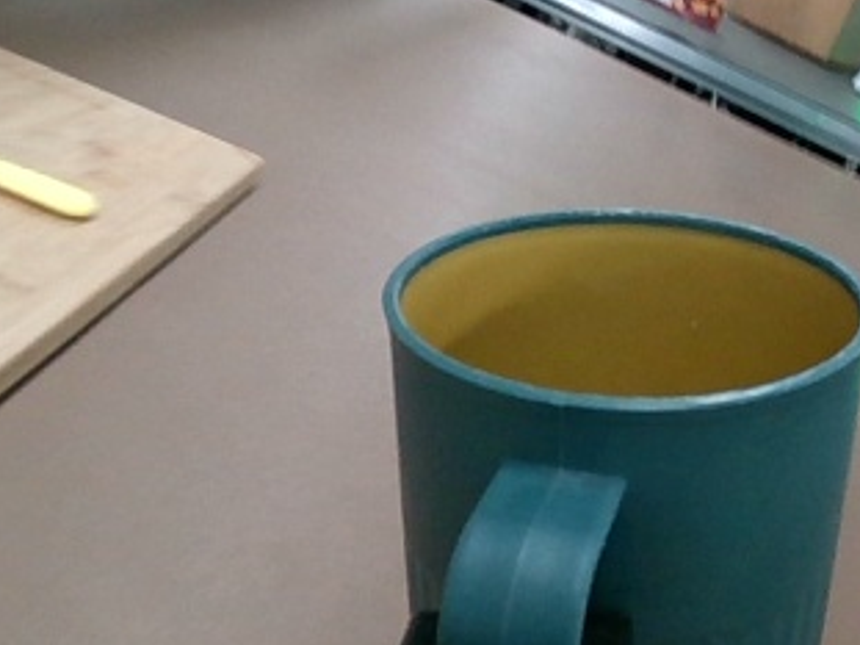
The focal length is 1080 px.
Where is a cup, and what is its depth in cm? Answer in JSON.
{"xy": [731, 339], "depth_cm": 20.3}
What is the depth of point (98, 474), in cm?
36.3
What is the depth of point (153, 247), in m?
0.485
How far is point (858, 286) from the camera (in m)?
0.179
